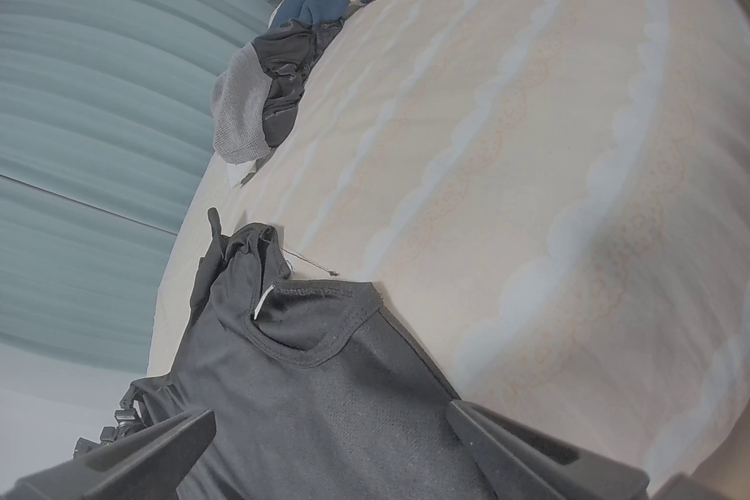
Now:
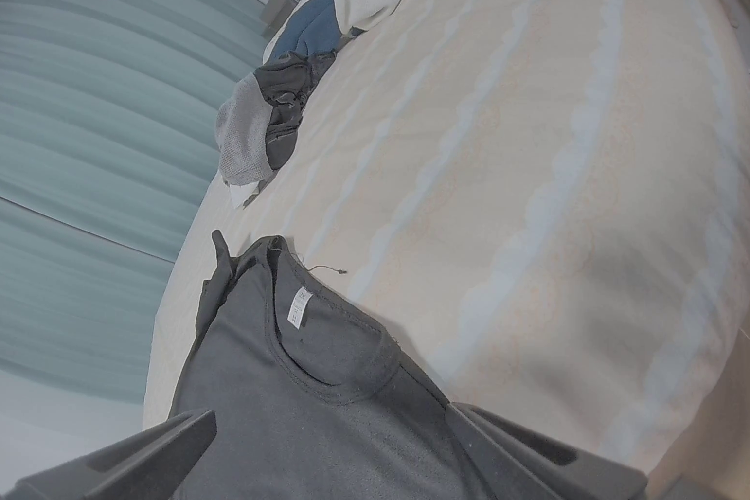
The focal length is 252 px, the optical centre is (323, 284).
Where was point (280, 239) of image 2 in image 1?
[271, 229]
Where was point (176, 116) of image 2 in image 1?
[178, 85]
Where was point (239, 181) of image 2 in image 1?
[235, 159]
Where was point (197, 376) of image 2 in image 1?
[193, 359]
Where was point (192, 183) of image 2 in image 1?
[195, 154]
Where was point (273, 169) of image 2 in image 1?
[270, 146]
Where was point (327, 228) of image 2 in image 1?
[321, 220]
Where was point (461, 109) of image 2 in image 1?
[480, 94]
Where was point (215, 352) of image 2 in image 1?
[209, 338]
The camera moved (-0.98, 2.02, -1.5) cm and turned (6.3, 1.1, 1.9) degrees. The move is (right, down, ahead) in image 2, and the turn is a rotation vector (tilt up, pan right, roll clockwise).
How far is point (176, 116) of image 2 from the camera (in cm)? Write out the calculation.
Same point in image 1: (178, 85)
Lens distortion: too large to triangulate
Depth: about 114.0 cm
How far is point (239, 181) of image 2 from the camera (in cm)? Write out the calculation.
Same point in image 1: (235, 159)
Lens distortion: too large to triangulate
Depth: about 37.0 cm
